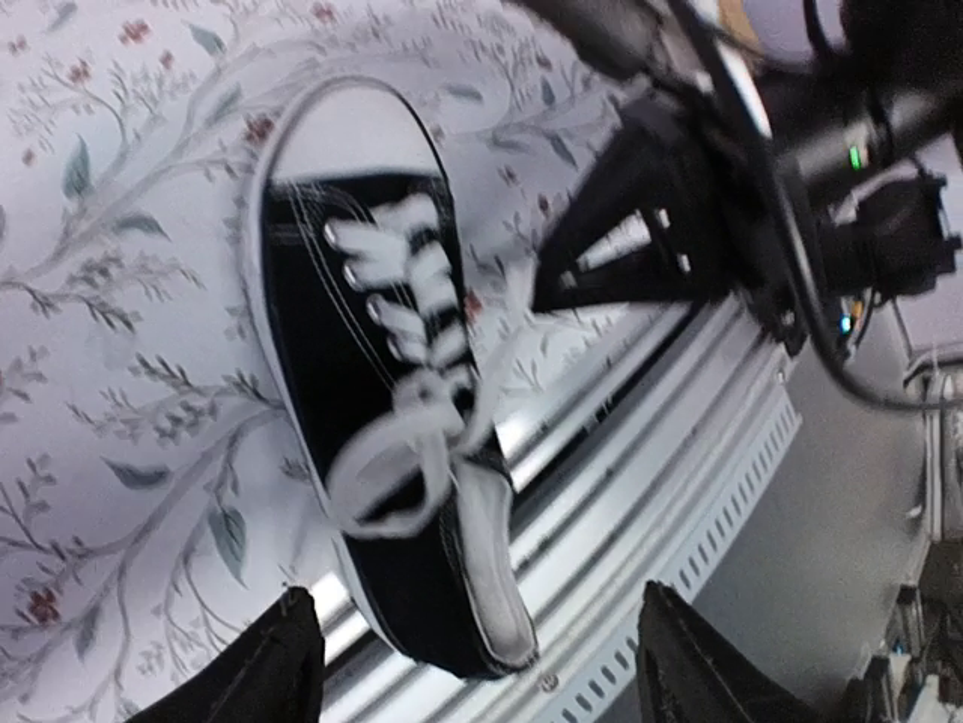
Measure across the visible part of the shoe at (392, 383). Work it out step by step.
Physical span ≈ 7.2 cm
Edge pixels: (287, 409), (475, 364)
Span in the image = √((475 − 287)² + (409 − 364)²) = 193 px
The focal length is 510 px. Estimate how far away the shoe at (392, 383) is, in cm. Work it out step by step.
Distance = focal length × physical span / span in the image = 510 × 7.2 / 193 = 19.0 cm
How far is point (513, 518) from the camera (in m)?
0.24
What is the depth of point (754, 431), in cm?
32.8
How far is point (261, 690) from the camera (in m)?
0.06
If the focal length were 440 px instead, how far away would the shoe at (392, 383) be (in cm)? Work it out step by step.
Distance = focal length × physical span / span in the image = 440 × 7.2 / 193 = 16.4 cm
